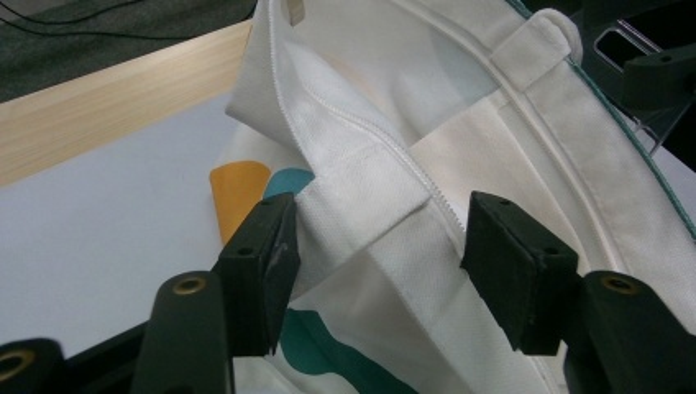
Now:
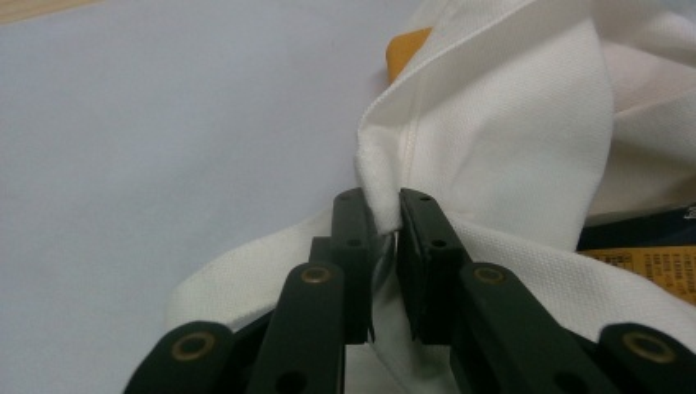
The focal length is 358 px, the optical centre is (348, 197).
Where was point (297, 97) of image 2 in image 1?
[158, 220]
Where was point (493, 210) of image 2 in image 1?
hidden
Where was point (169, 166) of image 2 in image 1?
[68, 281]
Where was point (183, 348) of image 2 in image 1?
on the gripper
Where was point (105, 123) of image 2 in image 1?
[21, 260]
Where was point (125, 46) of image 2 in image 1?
[35, 206]
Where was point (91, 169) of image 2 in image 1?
[10, 293]
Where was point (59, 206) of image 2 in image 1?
out of view
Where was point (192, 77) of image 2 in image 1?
[84, 219]
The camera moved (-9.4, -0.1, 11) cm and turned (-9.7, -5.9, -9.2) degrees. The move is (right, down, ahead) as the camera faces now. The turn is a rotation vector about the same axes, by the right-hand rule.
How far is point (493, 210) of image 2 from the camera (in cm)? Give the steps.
Match in image 1: hidden, so can't triangulate
Depth ≈ 13.5 cm
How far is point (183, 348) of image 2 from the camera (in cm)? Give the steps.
Match in image 1: it moves with the camera, so can't triangulate
Depth ≈ 5.7 cm
